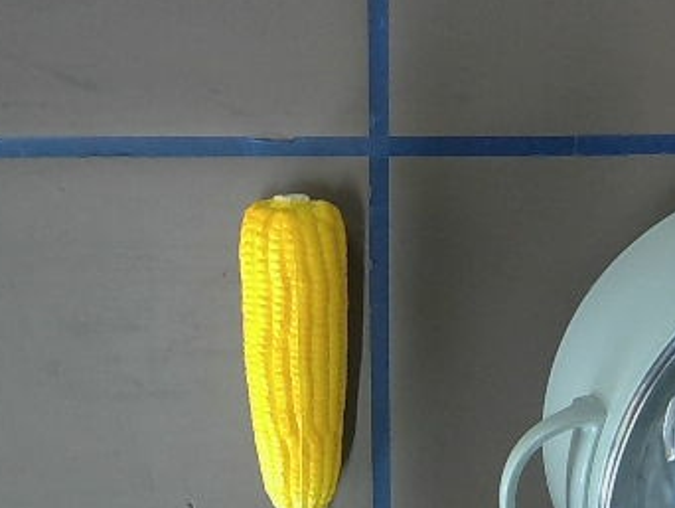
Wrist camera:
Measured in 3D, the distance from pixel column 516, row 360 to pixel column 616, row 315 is 0.098 m.
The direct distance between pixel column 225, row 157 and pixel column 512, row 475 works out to 0.211 m.
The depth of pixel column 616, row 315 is 0.378 m.
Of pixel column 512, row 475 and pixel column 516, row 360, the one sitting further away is pixel column 516, row 360.
